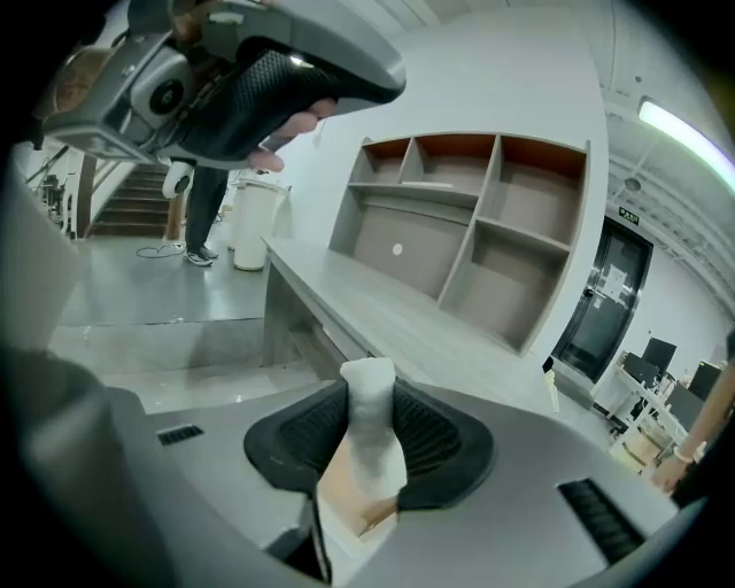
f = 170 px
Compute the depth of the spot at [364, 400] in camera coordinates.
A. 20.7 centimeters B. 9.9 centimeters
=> B. 9.9 centimeters
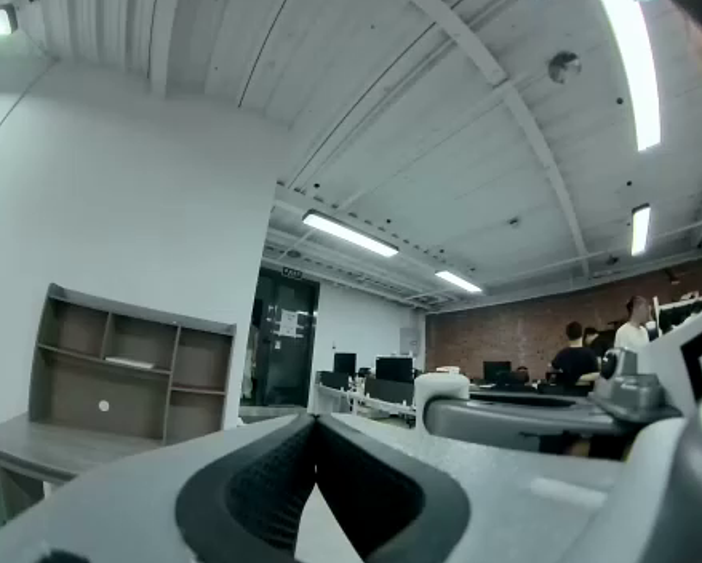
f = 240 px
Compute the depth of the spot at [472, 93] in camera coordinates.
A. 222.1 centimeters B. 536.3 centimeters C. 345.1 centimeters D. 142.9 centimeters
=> D. 142.9 centimeters
